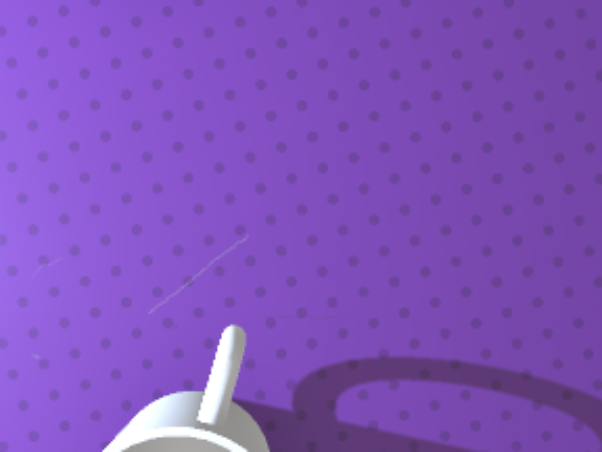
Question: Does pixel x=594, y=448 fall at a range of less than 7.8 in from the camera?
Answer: No.

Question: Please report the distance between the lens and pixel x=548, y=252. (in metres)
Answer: Close to 0.360 m.

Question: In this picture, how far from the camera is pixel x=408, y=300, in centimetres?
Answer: I'd estimate 34.9 cm.

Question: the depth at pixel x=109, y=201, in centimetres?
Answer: Roughly 34.0 cm from the viewpoint.

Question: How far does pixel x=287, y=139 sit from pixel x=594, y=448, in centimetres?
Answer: approx 22.1 cm

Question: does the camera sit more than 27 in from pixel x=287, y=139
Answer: No.

